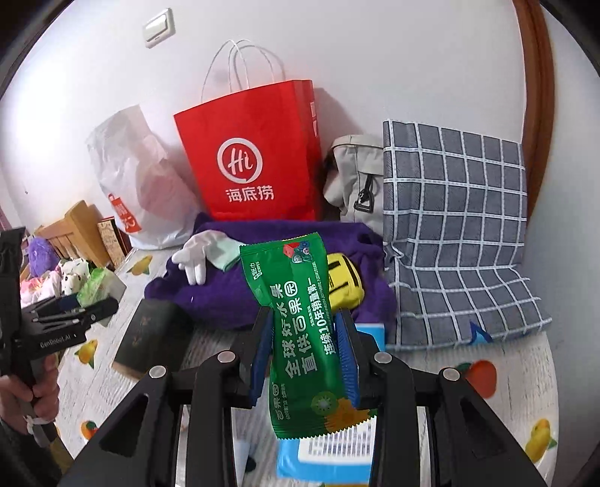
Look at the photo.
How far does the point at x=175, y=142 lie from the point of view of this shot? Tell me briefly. The distance from the camera to the point at x=175, y=142 is 449 mm.
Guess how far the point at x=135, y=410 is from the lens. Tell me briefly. The distance from the camera to the point at x=135, y=410 is 44 mm.
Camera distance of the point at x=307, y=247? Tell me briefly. The point at x=307, y=247 sits 144 mm from the camera.
